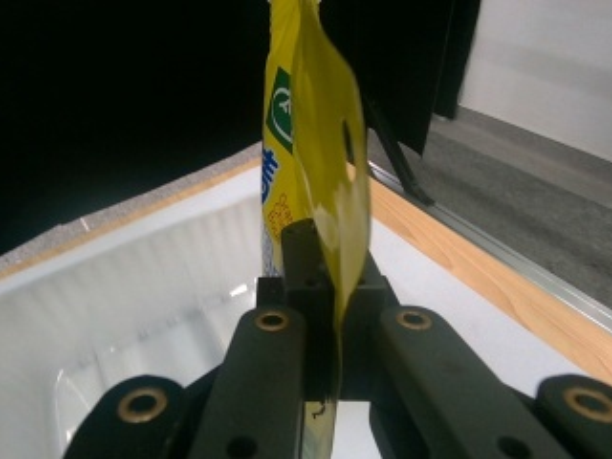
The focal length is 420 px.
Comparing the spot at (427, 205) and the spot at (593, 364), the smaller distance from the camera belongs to the spot at (593, 364).
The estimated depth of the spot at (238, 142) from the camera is 1.43 m.
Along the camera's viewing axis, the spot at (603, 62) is 1.33 m out.
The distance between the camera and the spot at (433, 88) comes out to 1.24 m.
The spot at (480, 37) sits 1.60 m from the camera.
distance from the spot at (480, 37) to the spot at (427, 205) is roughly 0.70 m
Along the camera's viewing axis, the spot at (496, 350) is 0.32 m out.
